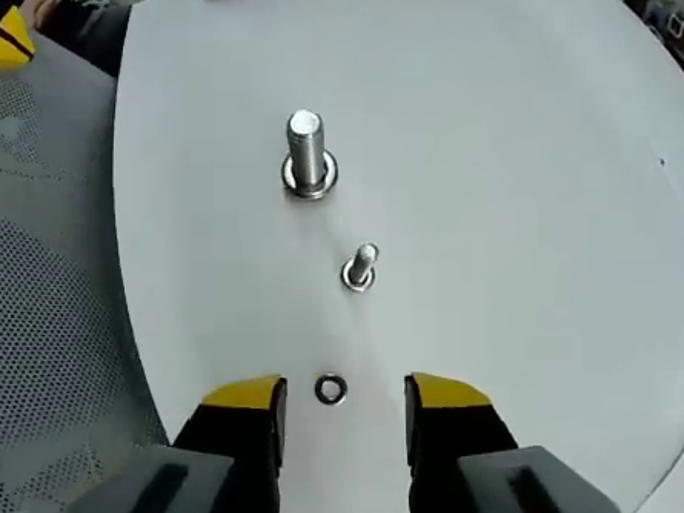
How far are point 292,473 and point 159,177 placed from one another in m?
0.230

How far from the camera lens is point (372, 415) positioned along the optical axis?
18.2 cm

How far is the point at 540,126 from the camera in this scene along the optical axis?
0.248m

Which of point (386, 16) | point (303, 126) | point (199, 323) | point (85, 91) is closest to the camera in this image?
point (303, 126)

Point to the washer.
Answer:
(331, 389)

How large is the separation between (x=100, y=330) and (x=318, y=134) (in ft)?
0.695

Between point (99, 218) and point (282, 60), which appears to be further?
point (282, 60)

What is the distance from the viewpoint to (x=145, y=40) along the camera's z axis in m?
0.261

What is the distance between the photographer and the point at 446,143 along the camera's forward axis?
23.4 centimetres

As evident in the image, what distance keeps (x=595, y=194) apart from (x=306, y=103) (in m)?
0.277

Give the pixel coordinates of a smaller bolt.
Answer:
(358, 268)

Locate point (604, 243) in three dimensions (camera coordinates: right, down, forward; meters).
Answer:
(0.237, -0.007, 0.222)

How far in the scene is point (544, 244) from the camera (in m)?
0.217

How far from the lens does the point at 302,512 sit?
16.2 cm

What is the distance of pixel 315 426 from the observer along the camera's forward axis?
17.9cm

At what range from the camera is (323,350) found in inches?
7.52

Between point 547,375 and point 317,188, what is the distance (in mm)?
212

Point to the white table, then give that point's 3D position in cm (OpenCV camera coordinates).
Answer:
[512,145], at (14.7, -9.3, 23.9)

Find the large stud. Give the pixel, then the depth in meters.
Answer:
(308, 154), 0.170 meters

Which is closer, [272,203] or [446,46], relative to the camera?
[272,203]

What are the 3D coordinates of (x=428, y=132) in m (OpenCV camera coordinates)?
(0.068, -0.096, 0.236)
